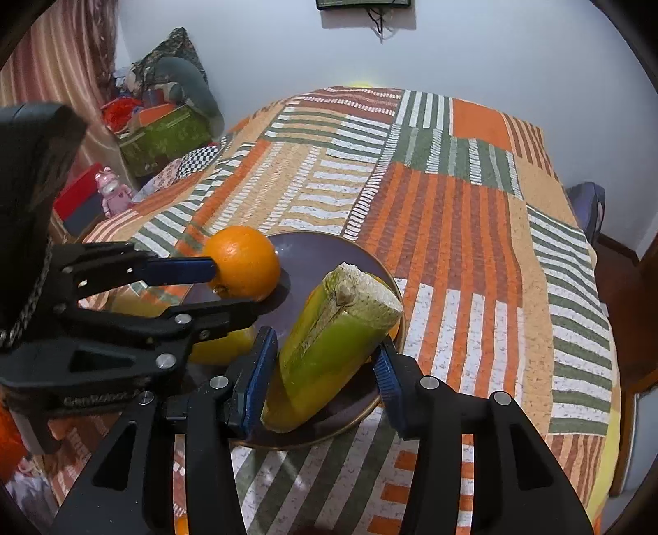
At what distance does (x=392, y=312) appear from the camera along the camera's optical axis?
9.5cm

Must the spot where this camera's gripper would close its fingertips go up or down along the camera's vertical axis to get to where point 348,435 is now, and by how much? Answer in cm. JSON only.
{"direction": "down", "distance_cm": 6.7}

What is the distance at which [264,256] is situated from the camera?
0.19 meters

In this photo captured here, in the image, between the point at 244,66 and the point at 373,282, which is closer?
the point at 373,282

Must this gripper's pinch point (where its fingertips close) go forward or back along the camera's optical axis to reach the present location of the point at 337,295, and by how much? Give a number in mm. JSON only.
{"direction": "back", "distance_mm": 33}

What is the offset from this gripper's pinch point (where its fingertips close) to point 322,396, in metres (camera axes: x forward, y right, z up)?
(-0.018, -0.001, -0.022)

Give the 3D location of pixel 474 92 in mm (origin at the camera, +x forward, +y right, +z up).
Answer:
(748, 669, 791)

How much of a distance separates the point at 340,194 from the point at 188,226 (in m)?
0.19

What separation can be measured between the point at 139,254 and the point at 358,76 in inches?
47.81

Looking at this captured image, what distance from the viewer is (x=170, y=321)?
9.3 cm

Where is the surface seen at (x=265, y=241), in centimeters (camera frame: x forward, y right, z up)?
(19.5, -4.5, 2.5)

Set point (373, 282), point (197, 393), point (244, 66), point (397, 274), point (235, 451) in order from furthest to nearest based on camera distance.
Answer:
point (244, 66) → point (397, 274) → point (235, 451) → point (373, 282) → point (197, 393)

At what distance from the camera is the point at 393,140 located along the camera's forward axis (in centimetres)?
34.6

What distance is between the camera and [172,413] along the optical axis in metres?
0.06

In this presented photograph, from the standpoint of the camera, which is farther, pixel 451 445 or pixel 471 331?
pixel 471 331

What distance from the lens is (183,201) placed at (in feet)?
1.23

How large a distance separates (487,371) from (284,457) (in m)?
0.15

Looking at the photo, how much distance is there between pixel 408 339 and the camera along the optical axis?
175 millimetres

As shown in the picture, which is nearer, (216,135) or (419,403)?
(419,403)

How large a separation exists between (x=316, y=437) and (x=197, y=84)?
1.62 meters

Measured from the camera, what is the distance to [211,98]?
110.2 cm

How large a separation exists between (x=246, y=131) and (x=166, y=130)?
105.8 centimetres

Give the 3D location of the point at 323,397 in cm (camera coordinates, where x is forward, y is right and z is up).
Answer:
(11.1, 0.1, -5.9)

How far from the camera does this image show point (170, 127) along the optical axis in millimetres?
1063

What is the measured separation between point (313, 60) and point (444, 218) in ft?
3.79

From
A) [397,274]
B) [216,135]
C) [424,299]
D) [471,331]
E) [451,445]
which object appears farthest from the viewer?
[216,135]

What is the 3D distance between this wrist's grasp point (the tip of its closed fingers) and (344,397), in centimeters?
4.9
